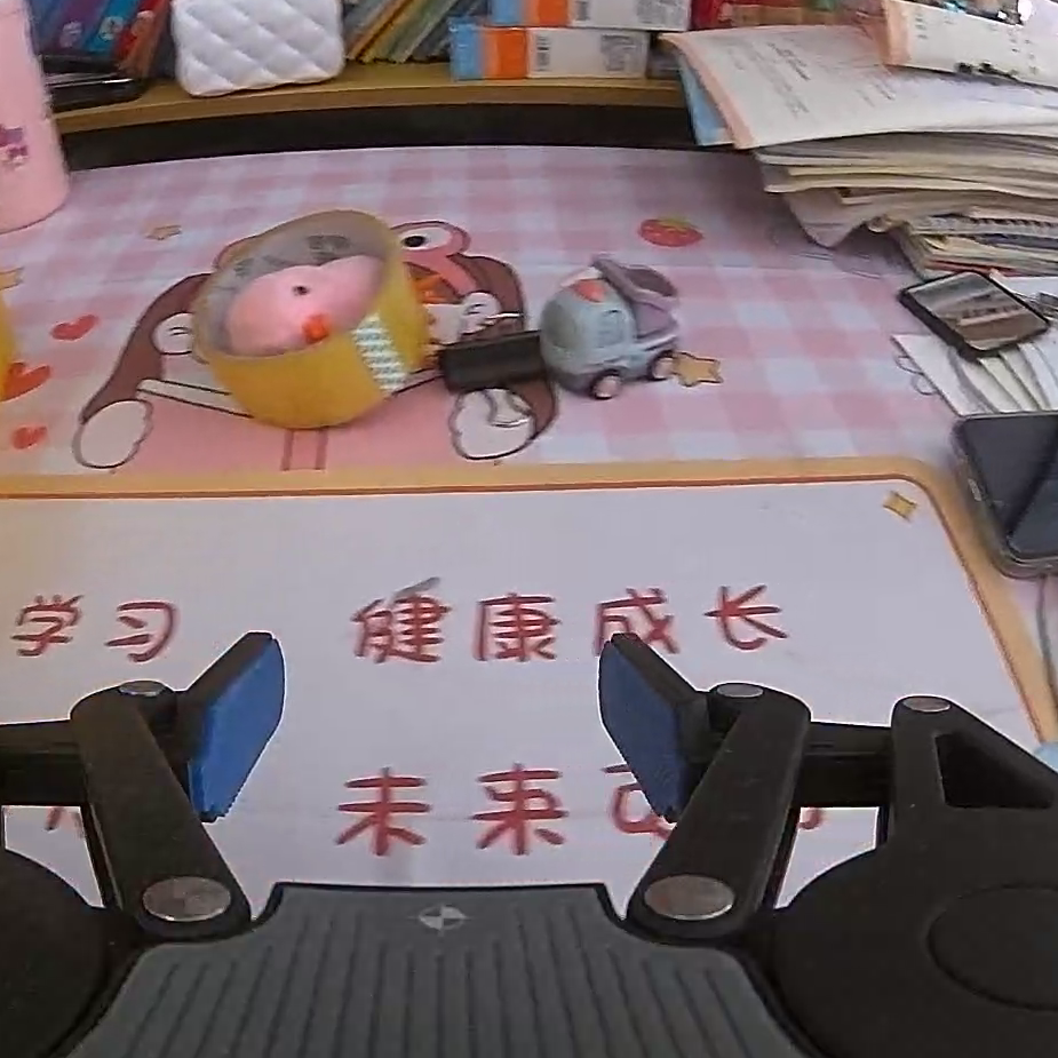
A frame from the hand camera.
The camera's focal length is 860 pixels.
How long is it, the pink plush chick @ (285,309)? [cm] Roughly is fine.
Approximately 6 centimeters

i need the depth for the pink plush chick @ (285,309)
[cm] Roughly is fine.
Approximately 31 centimeters

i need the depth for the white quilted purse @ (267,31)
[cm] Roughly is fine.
Approximately 57 centimeters

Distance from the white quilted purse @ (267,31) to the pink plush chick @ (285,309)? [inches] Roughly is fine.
Approximately 14 inches

